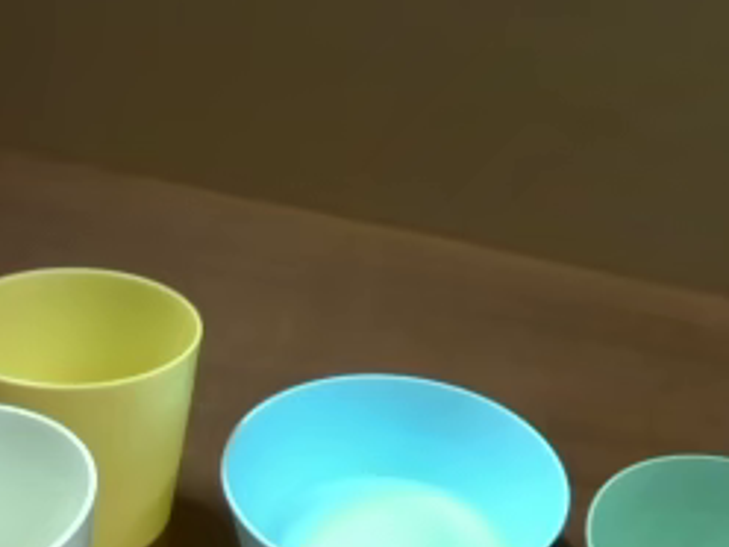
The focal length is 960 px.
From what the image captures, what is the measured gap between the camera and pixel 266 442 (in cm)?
35.2

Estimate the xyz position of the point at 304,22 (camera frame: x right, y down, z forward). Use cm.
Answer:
(-3.3, -14.8, 60.0)

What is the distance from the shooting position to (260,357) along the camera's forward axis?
0.477 m

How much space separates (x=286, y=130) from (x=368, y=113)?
55 mm

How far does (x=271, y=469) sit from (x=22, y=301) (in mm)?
101

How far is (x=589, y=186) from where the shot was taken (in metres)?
0.595

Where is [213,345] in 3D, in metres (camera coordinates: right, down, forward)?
(-0.072, 0.036, 0.484)

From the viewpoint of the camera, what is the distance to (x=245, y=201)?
648 millimetres

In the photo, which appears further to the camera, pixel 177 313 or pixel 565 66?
pixel 565 66

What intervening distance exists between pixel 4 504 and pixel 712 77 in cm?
44.4

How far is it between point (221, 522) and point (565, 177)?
1.081ft

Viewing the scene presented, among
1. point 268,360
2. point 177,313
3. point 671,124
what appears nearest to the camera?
point 177,313

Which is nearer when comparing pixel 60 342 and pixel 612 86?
pixel 60 342

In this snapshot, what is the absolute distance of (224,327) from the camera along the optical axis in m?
0.500

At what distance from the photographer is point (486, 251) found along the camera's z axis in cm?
61.9

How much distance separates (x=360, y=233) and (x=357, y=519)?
27.8 centimetres

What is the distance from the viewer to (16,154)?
0.673 meters

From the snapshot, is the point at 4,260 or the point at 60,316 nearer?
the point at 60,316

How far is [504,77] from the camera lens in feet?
1.912

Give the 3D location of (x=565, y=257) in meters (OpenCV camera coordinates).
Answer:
(0.131, -0.011, 0.617)

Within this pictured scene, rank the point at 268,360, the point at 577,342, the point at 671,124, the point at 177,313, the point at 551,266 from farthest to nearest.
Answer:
1. the point at 551,266
2. the point at 671,124
3. the point at 577,342
4. the point at 268,360
5. the point at 177,313

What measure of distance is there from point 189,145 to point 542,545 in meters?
0.424

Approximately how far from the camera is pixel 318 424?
0.372 meters
